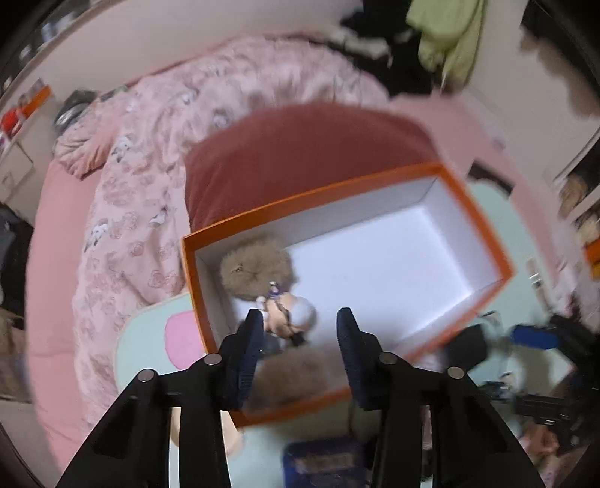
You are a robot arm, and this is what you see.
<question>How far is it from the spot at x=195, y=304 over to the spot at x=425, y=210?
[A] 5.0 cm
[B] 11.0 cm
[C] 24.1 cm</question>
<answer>[C]</answer>
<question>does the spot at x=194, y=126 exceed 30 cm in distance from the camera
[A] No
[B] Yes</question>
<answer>[B]</answer>
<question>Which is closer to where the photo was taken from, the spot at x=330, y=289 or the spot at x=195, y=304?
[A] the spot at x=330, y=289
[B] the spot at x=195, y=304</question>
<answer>[B]</answer>
